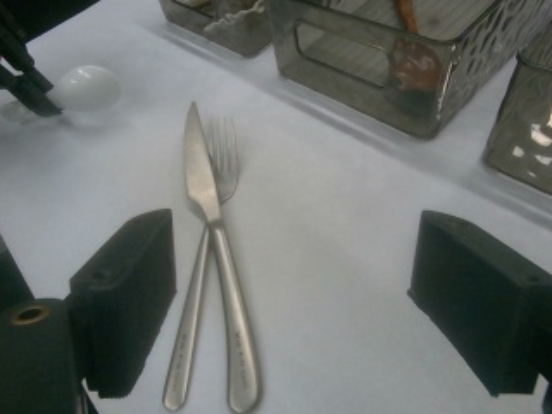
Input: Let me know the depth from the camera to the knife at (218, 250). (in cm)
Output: 23.3 cm
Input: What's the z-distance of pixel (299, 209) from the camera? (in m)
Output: 0.251 m
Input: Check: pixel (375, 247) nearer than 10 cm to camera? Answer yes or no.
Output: No
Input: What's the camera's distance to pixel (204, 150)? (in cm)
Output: 27.7 cm
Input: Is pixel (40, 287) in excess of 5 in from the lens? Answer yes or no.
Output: Yes
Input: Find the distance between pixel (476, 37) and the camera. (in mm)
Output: 221 mm
